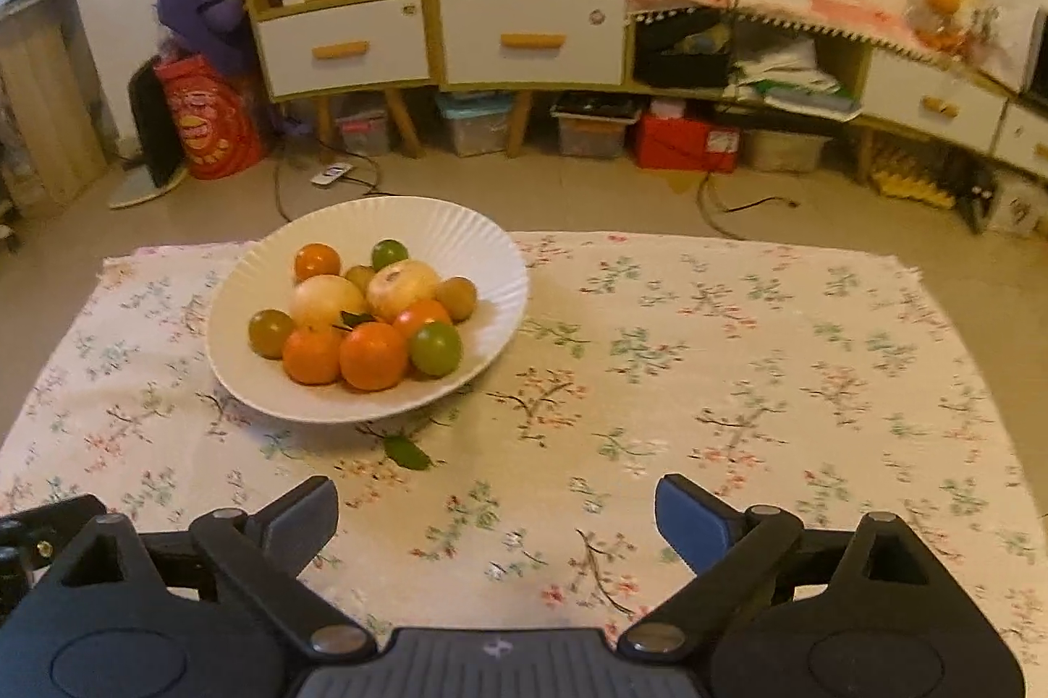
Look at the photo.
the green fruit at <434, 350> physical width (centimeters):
2.8
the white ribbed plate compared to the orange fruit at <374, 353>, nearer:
orange fruit
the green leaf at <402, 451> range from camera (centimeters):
29.5
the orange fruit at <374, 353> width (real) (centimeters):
3.7
